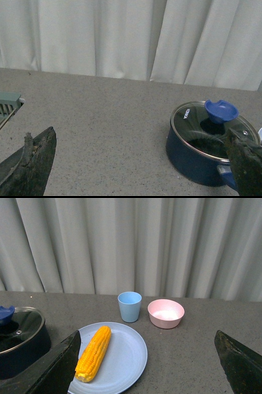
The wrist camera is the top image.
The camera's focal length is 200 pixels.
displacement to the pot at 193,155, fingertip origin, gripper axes You'd move 12.3 cm right, 20.4 cm down and 18.1 cm forward.
